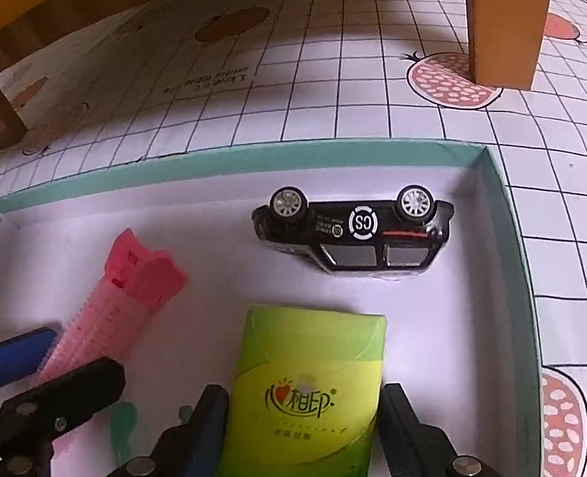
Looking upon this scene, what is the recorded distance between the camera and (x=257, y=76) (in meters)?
0.252

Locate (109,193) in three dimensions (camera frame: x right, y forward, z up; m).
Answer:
(-0.099, 0.190, 0.027)

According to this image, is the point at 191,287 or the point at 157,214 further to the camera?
the point at 157,214

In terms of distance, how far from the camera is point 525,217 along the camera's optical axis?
15.3 cm

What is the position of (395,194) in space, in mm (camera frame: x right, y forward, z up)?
(45, 167, 20)

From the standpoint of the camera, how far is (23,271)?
195mm

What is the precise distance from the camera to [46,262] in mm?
193

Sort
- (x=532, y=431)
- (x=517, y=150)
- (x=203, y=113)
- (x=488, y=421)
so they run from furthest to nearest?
(x=203, y=113) > (x=517, y=150) > (x=488, y=421) > (x=532, y=431)

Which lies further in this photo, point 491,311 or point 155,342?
point 155,342

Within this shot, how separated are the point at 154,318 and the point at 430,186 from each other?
0.134 metres

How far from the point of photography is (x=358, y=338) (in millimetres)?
110

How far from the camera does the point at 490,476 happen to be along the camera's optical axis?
0.203ft

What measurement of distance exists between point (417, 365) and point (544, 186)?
0.115 metres

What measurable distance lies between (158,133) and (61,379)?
17.5 cm

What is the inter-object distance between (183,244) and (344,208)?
84 millimetres

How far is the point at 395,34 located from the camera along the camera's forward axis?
258 mm

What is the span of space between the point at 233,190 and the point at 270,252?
0.125ft

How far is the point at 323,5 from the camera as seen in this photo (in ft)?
1.019

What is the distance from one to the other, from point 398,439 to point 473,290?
0.075 metres

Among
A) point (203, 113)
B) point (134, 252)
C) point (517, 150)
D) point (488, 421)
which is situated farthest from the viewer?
point (203, 113)

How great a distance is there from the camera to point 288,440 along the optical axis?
0.097 metres

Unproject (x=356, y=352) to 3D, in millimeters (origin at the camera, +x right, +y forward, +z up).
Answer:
(19, 108, -33)

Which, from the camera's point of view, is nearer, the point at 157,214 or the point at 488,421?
the point at 488,421
